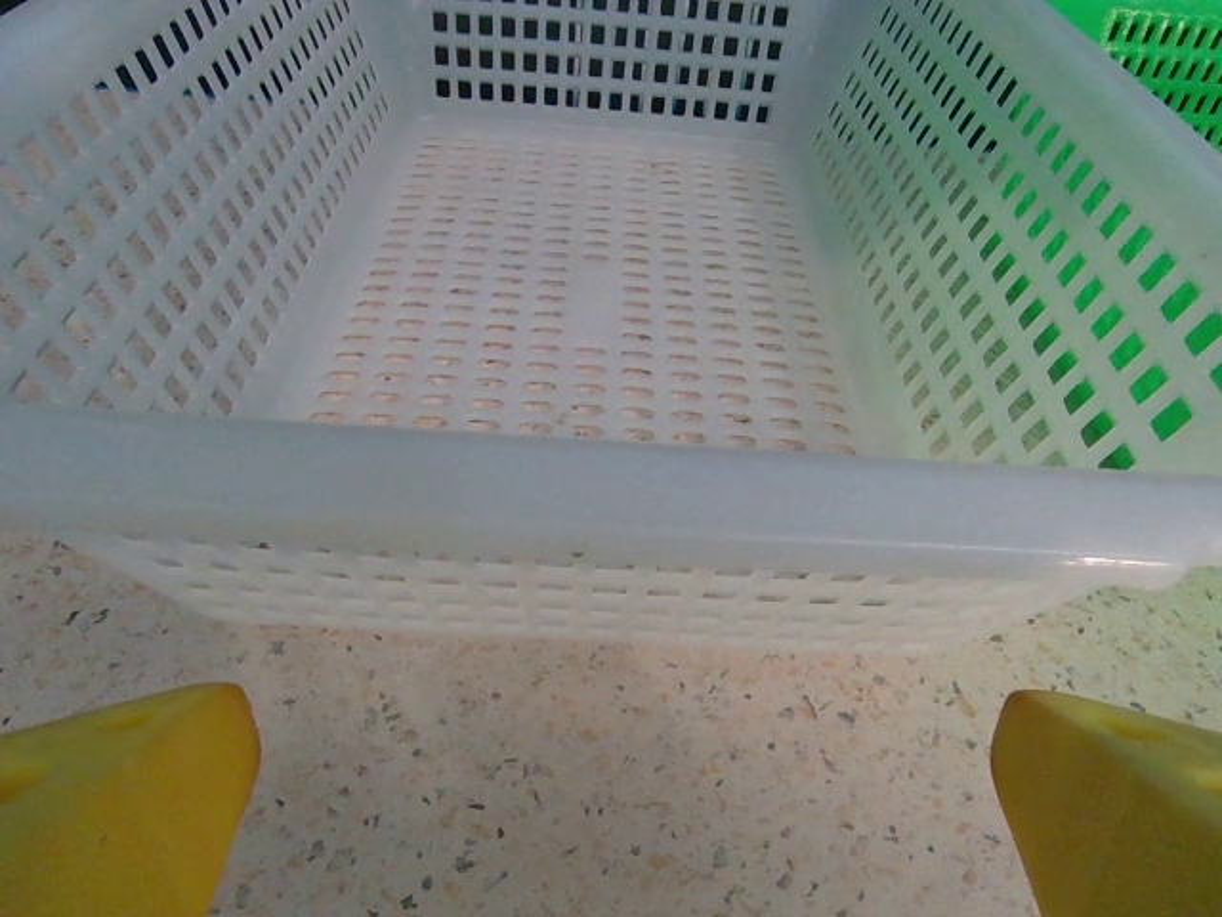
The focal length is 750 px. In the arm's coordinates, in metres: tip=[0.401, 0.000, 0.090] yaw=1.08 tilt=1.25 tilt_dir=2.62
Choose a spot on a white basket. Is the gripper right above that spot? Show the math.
White basket: pixel (842, 243)
Spot straight below the gripper: (584, 897)
Offset right in the image ≈ 0.093 m
Offset up in the image ≈ 0.229 m
Image right, in the arm's axes = (cos(yaw), sin(yaw)) = (cos(1.08), sin(1.08)) = (0.471, 0.882)
Image up, in the arm's axes = (-sin(yaw), cos(yaw)) = (-0.882, 0.471)
Move = offset right × image right + offset up × image up = 0.093 × (0.471, 0.882) + 0.229 × (-0.882, 0.471) = (-0.158, 0.190) m
Goal = tip + move = (0.401, 0.000) + (-0.158, 0.190) = (0.243, 0.190) m
Distance to move = √((-0.158)² + 0.190²) = 0.247 m
Lined up (within 0.02 m)? 0.247 ≥ 0.02, so no
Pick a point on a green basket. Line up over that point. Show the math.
Green basket: pixel (1165, 39)
Spot straight below the gripper: (584, 897)
Offset right in the image ≈ 0.223 m
Offset up in the image ≈ 0.298 m
Image right, in the arm's axes = (cos(yaw), sin(yaw)) = (cos(1.08), sin(1.08)) = (0.471, 0.882)
Image up, in the arm's axes = (-sin(yaw), cos(yaw)) = (-0.882, 0.471)
Move = offset right × image right + offset up × image up = 0.223 × (0.471, 0.882) + 0.298 × (-0.882, 0.471) = (-0.158, 0.337) m
Goal = tip + move = (0.401, 0.000) + (-0.158, 0.337) = (0.243, 0.337) m
Distance to move = √((-0.158)² + 0.337²) = 0.372 m
Lined up already (within 0.02 m)? 0.372 ≥ 0.02, so no
